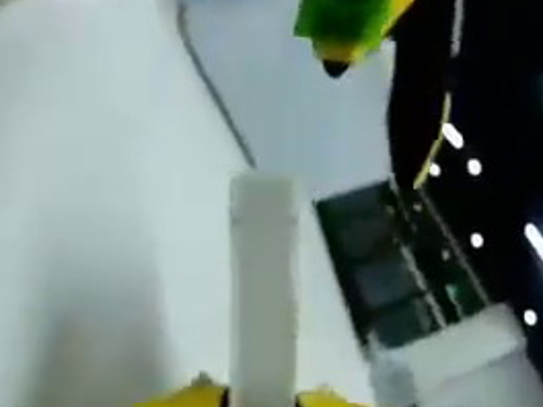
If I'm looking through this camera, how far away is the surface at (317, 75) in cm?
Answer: 55.2 cm
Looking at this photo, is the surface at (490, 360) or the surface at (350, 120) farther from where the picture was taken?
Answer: the surface at (490, 360)
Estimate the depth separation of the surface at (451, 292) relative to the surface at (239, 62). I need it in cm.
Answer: 461.4 cm
